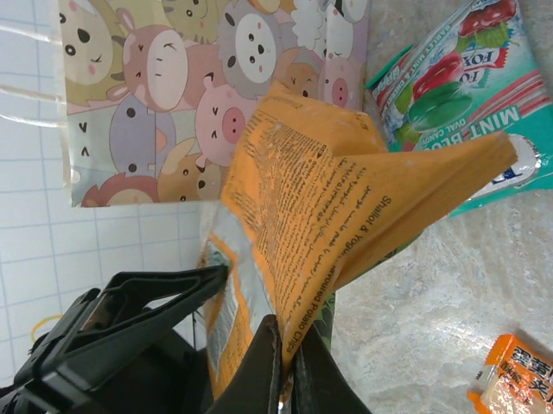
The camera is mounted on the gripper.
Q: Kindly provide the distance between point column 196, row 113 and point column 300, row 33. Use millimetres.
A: around 122 millimetres
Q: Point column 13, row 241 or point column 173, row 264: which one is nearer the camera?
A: point column 13, row 241
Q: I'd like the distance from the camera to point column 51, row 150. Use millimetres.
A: around 660 millimetres
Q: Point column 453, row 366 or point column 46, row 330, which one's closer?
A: point column 453, row 366
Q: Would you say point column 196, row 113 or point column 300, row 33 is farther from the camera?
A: point column 300, row 33
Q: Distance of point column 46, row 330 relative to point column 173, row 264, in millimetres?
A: around 280 millimetres
